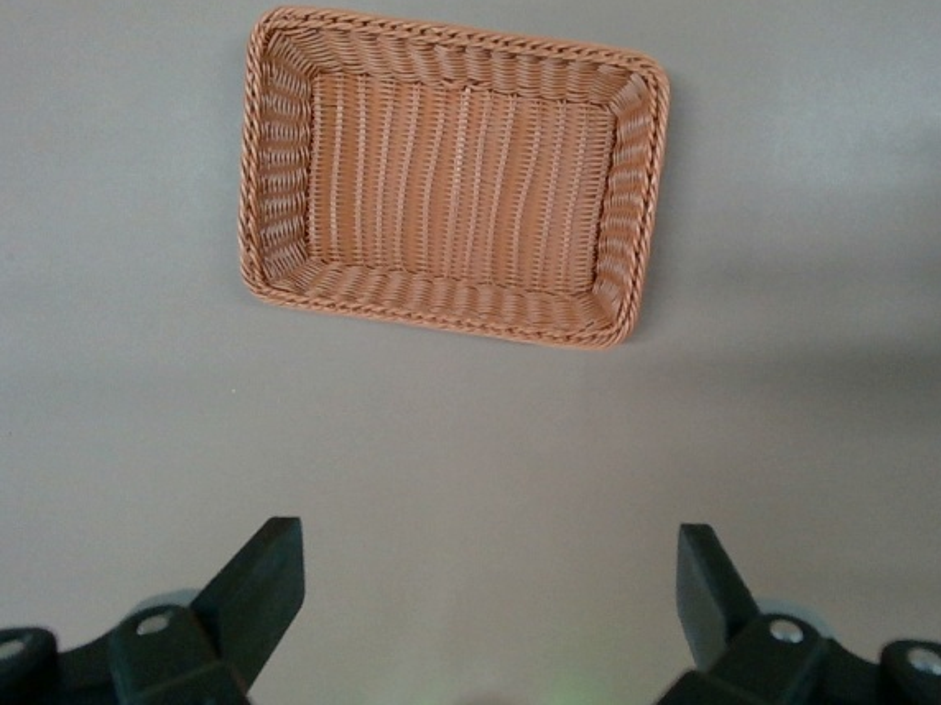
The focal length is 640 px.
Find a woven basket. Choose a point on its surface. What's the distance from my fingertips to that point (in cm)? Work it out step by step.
Where the fingertips would meet: at (491, 558), depth: about 16.4 cm
Woven basket: at (277, 163), depth: about 55.2 cm
Forward = object depth - fingertip depth = 55.2 - 16.4 = 38.8 cm
Right of the fingertips: about -21.1 cm
Down from the fingertips: about -19.6 cm
Straight-line distance = sqrt(forward^2 + right^2 + down^2) = sqrt(38.8^2 + (-21.1)^2 + (-19.6)^2) = 48.3 cm
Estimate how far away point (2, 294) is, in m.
0.621
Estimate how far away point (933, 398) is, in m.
0.611
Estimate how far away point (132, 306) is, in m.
0.620
